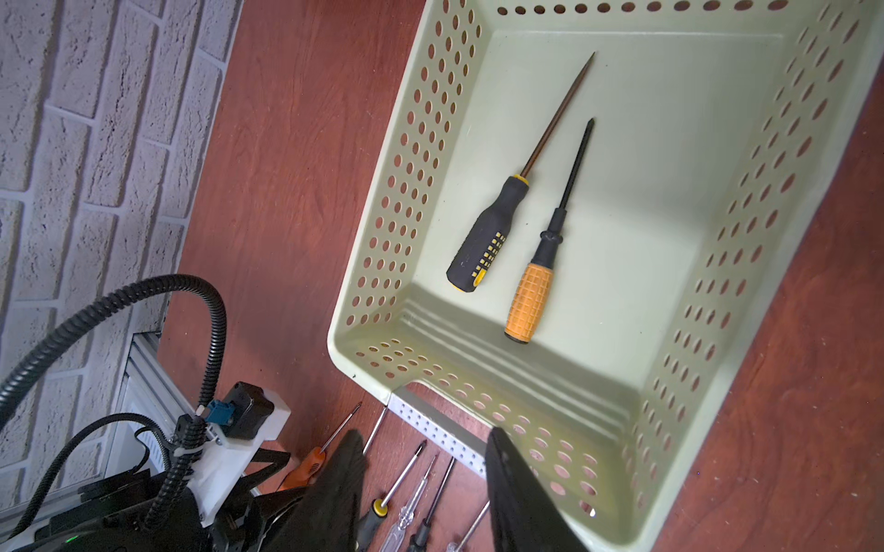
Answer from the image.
how much to nudge the hand left or right for the yellow screwdriver at (528, 300)
I need it in cm. Number only. Positive means right.
=> 7.0
How far ahead, along the approach direction, is the yellow screwdriver at (528, 300) from the gripper fingers in cm? Number only.
=> 13.1
